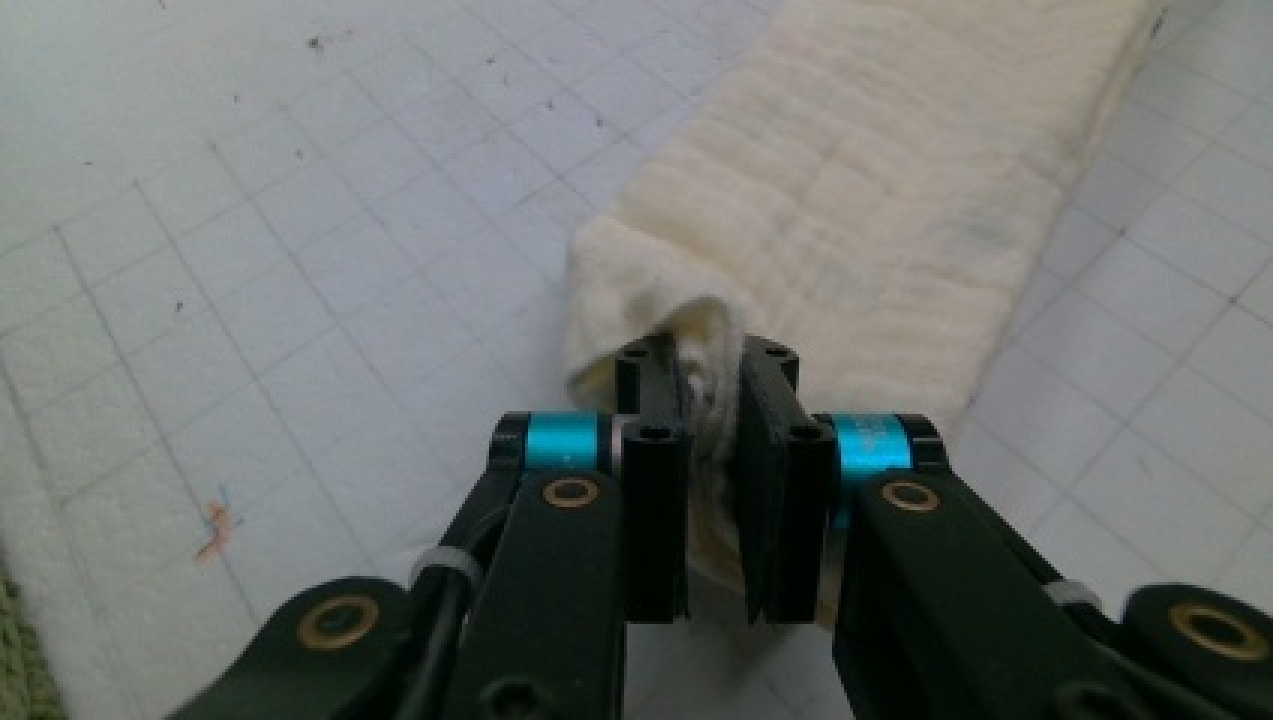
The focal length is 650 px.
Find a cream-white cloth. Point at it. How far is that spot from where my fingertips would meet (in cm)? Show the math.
Where the fingertips would meet: pixel (692, 402), depth ≈ 11.4 cm
Cream-white cloth: pixel (833, 217), depth ≈ 12.2 cm
Forward = object depth - fingertip depth = 12.2 - 11.4 = 0.8 cm
Right of the fingertips ≈ 2.7 cm
Down from the fingertips ≈ -3.4 cm
Total distance = √(forward² + right² + down²) = √(0.8² + 2.7² + (-3.4)²) = 4.4 cm
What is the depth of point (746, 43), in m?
0.17
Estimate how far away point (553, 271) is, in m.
0.14
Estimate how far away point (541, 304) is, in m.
0.14
